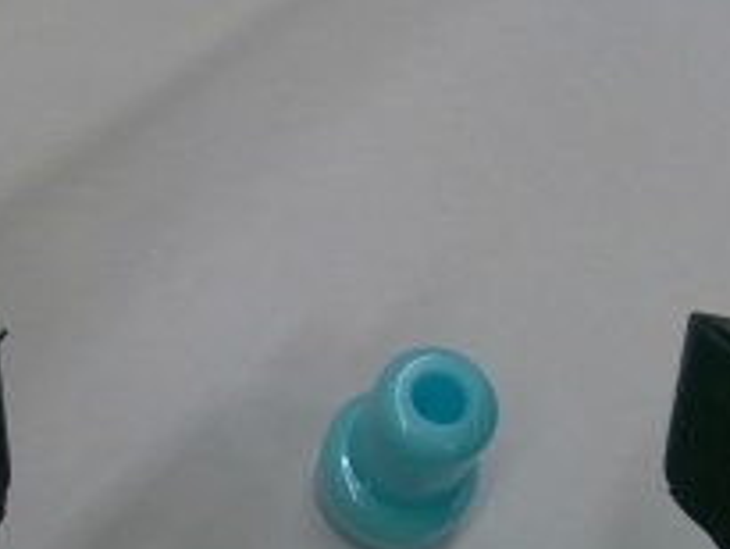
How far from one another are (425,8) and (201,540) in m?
0.15

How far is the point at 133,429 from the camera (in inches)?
5.34

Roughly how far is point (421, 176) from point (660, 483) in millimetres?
81

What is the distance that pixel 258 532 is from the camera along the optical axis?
0.428ft

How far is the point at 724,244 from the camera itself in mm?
189

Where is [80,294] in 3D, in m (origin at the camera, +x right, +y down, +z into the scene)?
(-0.057, 0.004, 0.149)

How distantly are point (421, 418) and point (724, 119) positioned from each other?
0.475 feet

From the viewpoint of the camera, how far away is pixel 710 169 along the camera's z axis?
202 mm

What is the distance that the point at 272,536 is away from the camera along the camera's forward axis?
0.13 meters

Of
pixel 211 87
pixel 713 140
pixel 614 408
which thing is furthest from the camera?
pixel 713 140

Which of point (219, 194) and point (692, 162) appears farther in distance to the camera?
point (692, 162)

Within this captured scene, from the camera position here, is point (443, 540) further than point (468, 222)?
No

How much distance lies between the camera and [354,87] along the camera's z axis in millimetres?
195

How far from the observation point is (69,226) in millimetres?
157

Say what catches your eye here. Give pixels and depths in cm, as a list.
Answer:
- peg (407, 454): 10.9 cm

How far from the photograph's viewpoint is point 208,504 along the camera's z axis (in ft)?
0.43

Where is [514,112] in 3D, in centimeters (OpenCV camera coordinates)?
(3.6, -4.0, 20.0)

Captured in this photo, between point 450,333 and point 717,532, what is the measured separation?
0.07m
